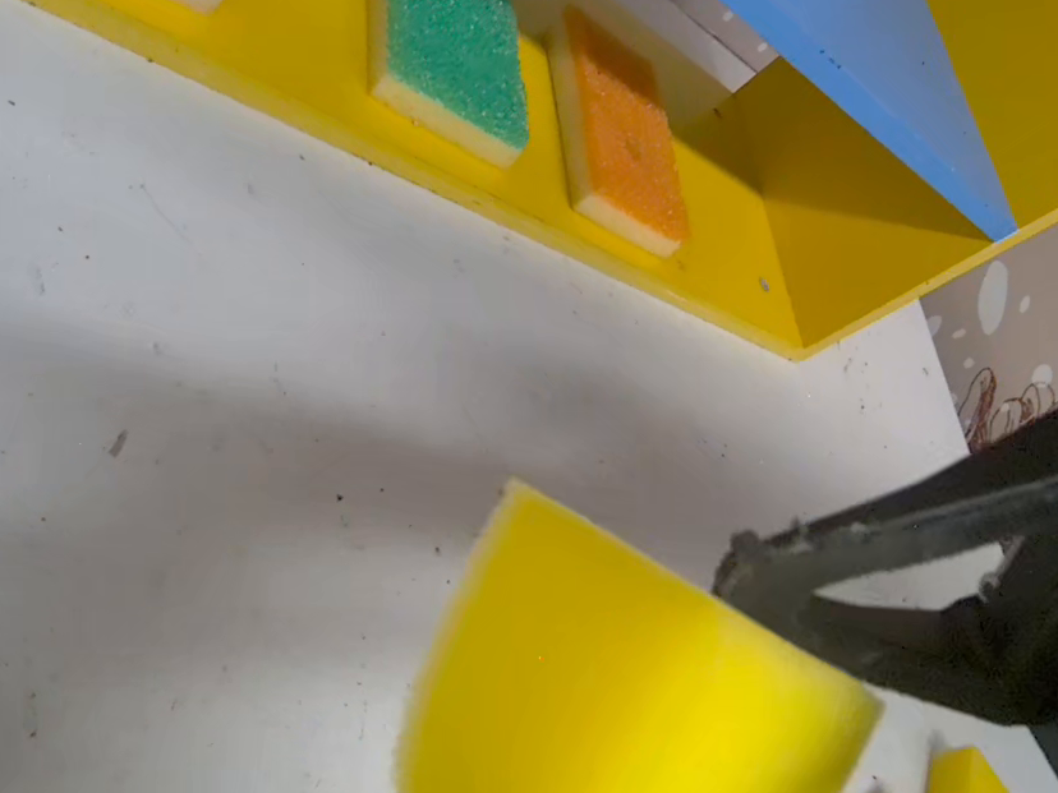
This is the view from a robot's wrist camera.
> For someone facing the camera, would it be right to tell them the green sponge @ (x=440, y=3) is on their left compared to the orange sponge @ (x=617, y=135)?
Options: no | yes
no
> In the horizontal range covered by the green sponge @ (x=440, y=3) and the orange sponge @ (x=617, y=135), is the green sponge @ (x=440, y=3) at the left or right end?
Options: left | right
left
